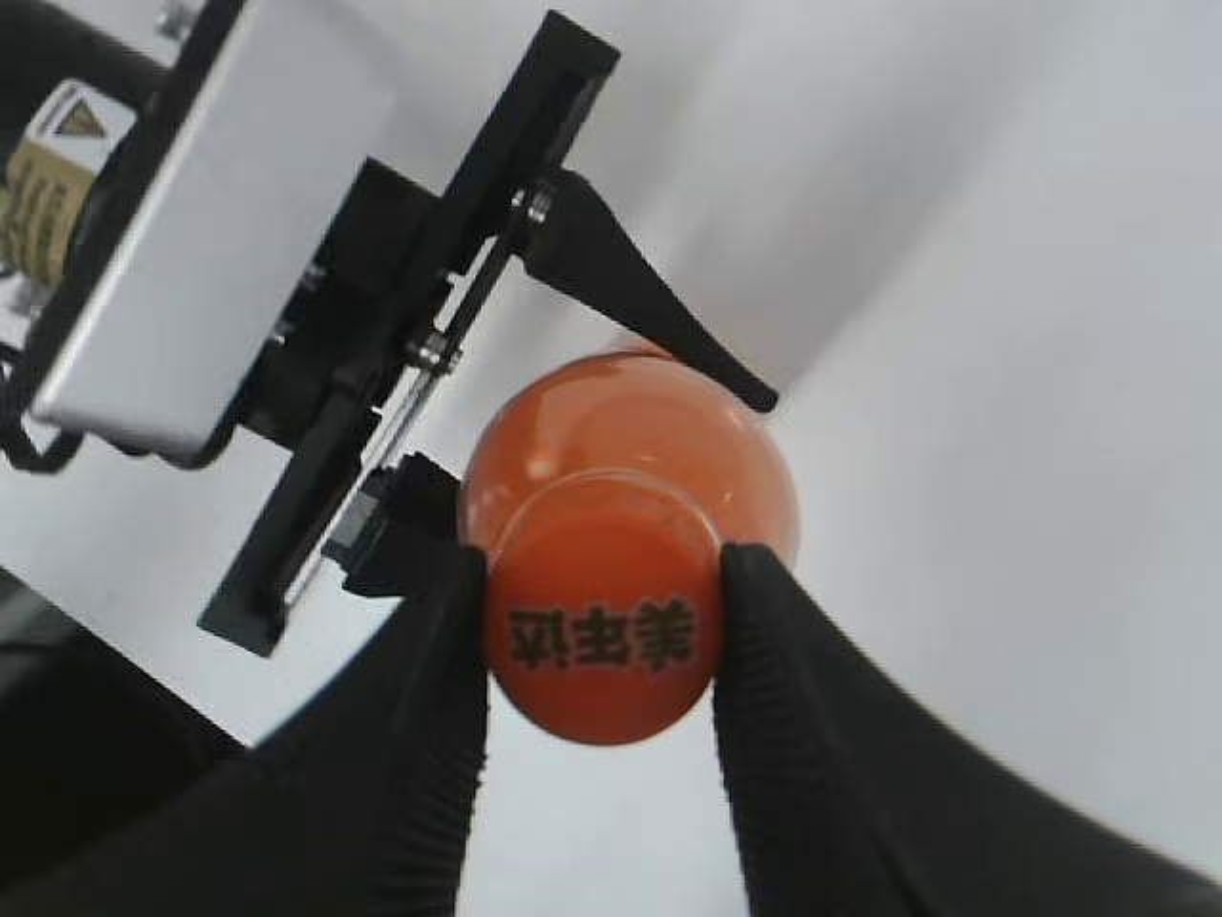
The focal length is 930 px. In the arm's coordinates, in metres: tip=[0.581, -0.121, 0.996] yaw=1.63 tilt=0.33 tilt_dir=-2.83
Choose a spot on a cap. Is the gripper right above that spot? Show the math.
Cap: pixel (600, 640)
Going straight down, the gripper lands at: (606, 619)
Gap right in the image ≈ 0.000 m
Gap up in the image ≈ 0.000 m
Image right, in the arm's axes = (cos(yaw), sin(yaw)) = (cos(1.63), sin(1.63)) = (-0.059, 0.998)
Image up, in the arm's axes = (-sin(yaw), cos(yaw)) = (-0.998, -0.059)
Move = gap right * image right + gap up * image up = 0.000 * (-0.059, 0.998) + 0.000 * (-0.998, -0.059) = (0.000, 0.000) m
Goal = tip + move = (0.581, -0.121) + (0.000, 0.000) = (0.581, -0.121) m
Length of the move = sqrt(0.000^2 + 0.000^2) = 0.000 m
Lined up (within 0.02 m)? 0.000 < 0.02, so yes
